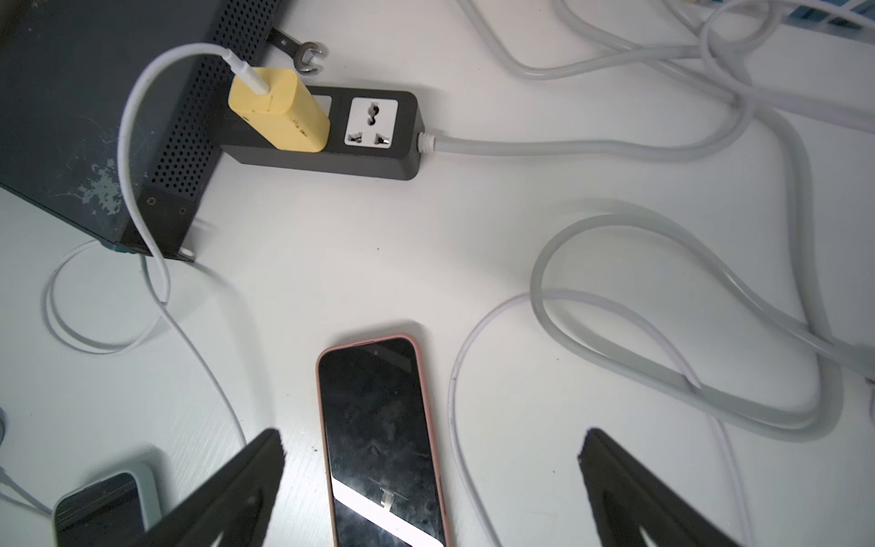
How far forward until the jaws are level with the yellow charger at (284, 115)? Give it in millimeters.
Approx. 133 mm
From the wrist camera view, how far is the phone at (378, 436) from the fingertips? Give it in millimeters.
Approx. 126 mm
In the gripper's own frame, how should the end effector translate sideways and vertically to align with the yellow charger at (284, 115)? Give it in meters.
Left 0.09 m; up 0.08 m
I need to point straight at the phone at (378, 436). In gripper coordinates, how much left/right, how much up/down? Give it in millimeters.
Left 35 mm; down 96 mm
